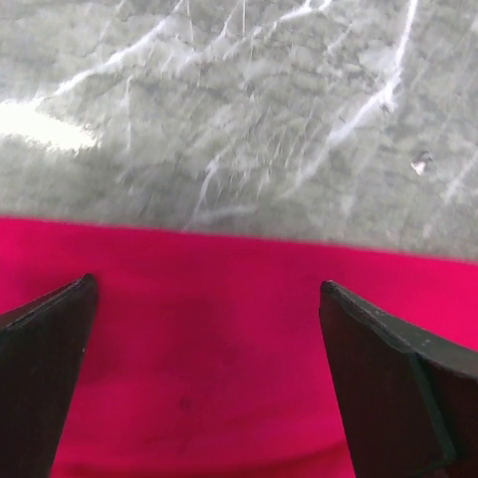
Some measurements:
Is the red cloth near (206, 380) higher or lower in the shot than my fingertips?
Lower

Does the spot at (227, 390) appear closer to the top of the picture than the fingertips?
No

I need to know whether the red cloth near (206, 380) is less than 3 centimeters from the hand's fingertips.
No

